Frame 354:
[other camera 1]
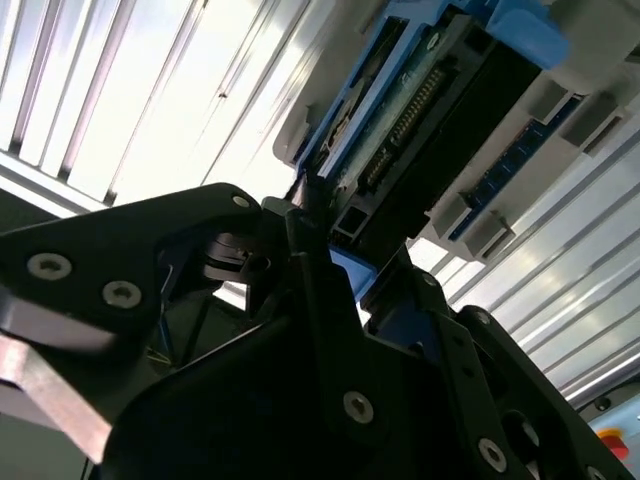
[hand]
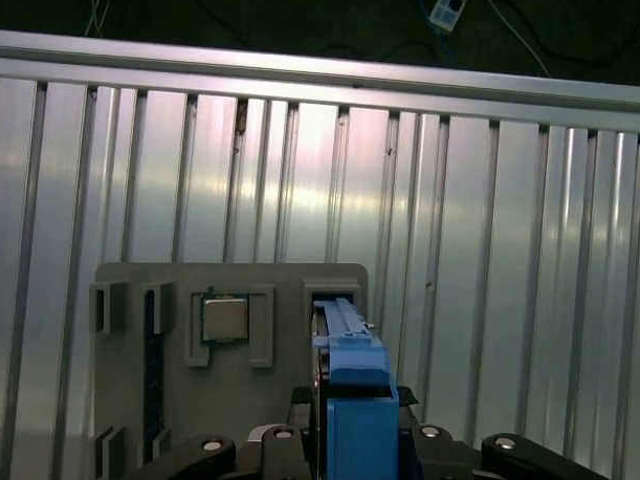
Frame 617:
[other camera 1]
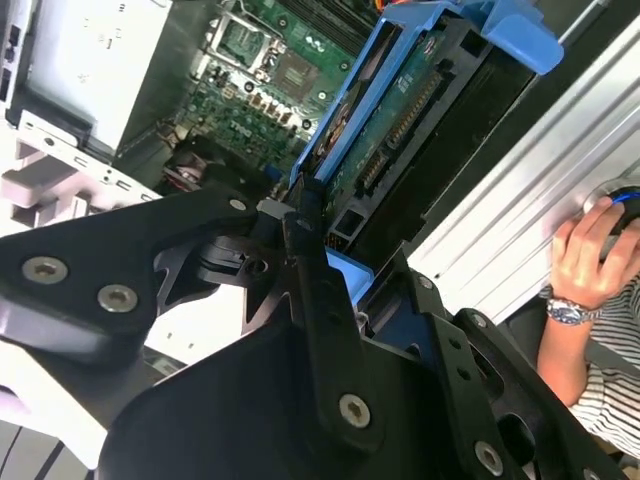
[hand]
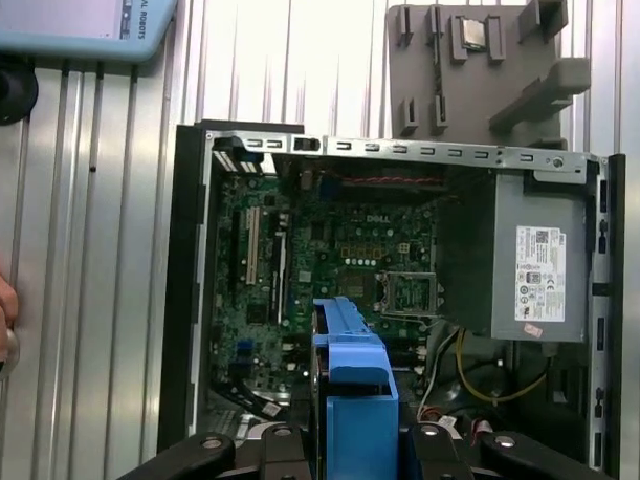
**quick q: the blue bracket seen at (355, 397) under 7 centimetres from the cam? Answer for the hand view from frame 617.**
no

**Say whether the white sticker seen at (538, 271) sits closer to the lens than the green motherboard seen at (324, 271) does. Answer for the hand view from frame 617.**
yes

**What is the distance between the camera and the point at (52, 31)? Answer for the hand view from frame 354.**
about 119.9 centimetres

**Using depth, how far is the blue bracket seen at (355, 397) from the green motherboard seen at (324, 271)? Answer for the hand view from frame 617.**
about 35.0 centimetres

